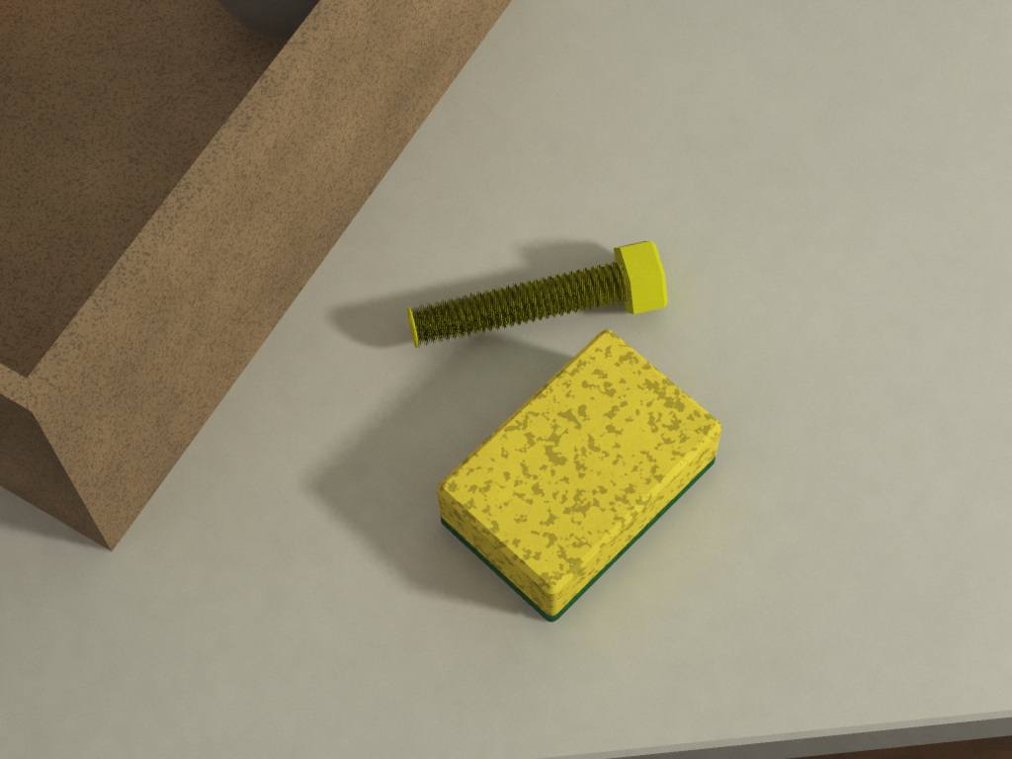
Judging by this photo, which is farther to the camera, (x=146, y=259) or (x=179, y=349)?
(x=179, y=349)

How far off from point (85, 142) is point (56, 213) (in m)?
0.033

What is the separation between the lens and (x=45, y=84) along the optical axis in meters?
0.770

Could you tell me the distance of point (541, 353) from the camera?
719mm

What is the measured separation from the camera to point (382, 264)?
2.415 ft

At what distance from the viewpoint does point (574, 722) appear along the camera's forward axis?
658mm

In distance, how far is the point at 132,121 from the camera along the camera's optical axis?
762mm

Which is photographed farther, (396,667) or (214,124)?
(214,124)

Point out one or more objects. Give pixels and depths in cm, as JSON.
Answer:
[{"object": "sponge", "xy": [578, 473], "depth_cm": 66.3}]

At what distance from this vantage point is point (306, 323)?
726mm

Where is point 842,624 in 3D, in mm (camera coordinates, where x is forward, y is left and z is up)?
(672, -117, -85)

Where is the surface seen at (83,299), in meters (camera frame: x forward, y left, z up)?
(0.728, 0.159, 0.030)

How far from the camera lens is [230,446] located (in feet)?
2.312

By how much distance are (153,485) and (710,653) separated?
0.206 metres

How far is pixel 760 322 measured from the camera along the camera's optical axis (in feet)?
2.372

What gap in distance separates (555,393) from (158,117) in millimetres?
208

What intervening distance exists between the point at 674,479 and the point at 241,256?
0.550ft

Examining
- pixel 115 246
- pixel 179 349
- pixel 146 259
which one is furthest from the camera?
pixel 115 246
